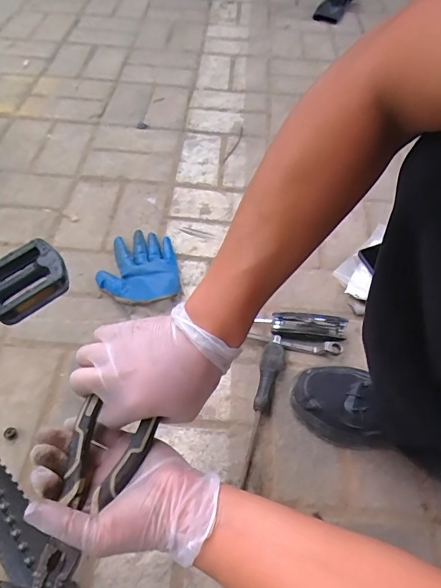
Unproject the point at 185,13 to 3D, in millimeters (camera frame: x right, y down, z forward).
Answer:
(-96, -774, 1218)

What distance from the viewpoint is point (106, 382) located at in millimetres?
352

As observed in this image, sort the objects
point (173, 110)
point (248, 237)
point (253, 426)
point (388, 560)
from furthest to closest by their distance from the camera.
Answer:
point (173, 110) > point (253, 426) > point (248, 237) > point (388, 560)

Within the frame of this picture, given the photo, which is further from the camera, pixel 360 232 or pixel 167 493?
pixel 360 232

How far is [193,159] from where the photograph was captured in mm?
903

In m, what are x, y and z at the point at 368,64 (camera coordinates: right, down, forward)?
(0.092, -0.142, 0.273)

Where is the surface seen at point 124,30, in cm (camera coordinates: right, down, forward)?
(-26.8, -73.5, 122.8)

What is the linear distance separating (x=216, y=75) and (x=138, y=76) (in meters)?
0.19

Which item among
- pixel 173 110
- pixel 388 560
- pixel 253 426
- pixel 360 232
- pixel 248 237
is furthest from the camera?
pixel 173 110

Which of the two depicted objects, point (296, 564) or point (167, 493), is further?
point (167, 493)

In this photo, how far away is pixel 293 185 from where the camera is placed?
31.1cm

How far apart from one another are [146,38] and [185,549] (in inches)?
49.38

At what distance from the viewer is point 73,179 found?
0.86 metres

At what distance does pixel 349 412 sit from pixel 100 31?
1204mm

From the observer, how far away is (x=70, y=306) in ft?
2.26

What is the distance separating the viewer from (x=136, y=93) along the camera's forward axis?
1038mm

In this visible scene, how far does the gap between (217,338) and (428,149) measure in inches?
7.60

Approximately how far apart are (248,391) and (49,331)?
308mm

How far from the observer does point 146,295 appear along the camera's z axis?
0.68 meters

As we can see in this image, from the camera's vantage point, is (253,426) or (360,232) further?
(360,232)

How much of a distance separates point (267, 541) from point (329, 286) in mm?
508

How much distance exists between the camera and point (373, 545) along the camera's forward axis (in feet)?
0.91

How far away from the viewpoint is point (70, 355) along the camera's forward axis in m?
0.64
